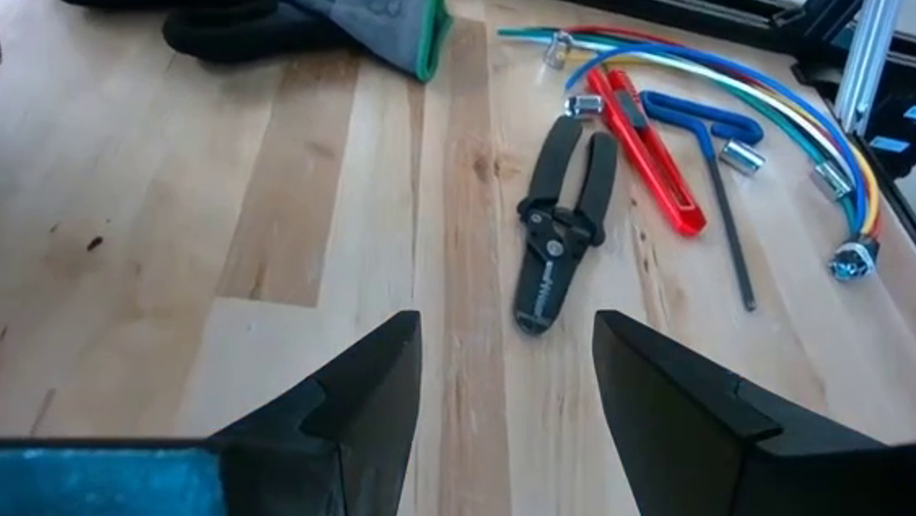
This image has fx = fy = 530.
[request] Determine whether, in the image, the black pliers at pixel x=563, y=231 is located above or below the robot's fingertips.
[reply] Above.
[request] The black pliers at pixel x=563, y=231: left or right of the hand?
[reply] Right.
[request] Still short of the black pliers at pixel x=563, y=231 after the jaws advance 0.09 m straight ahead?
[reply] Yes.
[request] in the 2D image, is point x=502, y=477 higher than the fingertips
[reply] No.
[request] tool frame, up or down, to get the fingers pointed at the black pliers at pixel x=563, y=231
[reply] Down.
